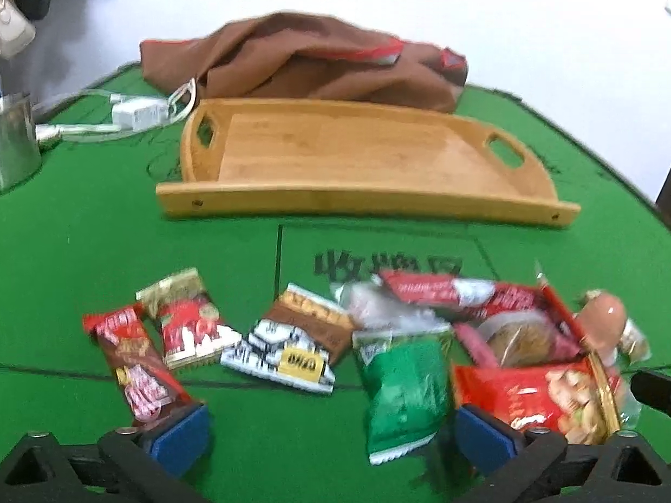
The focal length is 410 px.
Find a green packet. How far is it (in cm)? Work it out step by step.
Position in the image: (405, 379)
Edges: (402, 339), (411, 450)
Apparent size = √((411 − 402)² + (450 − 339)²) = 111 px
Actual size ≈ 5.2 cm
Depth = focal length × actual size / apparent size = 410 × 5.2 / 111 = 19.2 cm
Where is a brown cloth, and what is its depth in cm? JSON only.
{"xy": [282, 54], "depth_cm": 41.3}
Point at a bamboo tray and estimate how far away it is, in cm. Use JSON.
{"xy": [252, 156], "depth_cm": 36.0}
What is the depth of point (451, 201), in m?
0.31
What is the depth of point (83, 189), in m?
0.32
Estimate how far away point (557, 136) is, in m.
0.67
